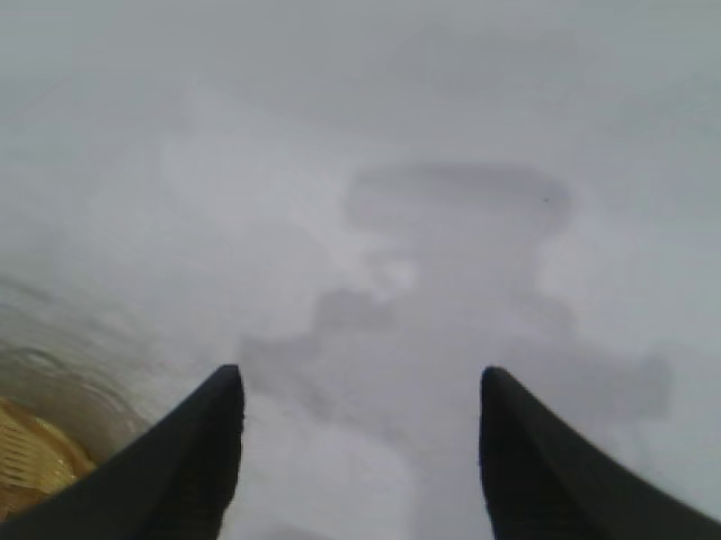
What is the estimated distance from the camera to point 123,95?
26.5 centimetres

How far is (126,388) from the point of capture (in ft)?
0.820

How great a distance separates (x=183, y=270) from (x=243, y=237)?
1.20 inches

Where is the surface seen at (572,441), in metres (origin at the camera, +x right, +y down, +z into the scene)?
(0.033, 0.029, 0.091)

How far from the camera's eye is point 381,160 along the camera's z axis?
244 mm

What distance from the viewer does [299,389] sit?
0.235 meters

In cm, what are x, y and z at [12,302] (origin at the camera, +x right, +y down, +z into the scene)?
(-15.9, 2.0, 26.4)

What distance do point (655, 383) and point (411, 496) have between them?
0.333 ft

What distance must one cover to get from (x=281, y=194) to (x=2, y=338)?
142mm

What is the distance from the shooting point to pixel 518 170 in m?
0.234

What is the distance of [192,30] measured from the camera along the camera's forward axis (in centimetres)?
26.3

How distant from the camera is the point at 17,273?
265 millimetres

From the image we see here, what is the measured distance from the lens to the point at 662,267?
0.730 ft

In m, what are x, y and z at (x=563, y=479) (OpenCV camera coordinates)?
(0.027, 0.031, 0.080)

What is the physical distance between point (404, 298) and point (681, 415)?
0.110 meters

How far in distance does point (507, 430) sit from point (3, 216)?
26.0 cm

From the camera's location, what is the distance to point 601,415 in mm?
219

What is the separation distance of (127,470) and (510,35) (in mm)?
221
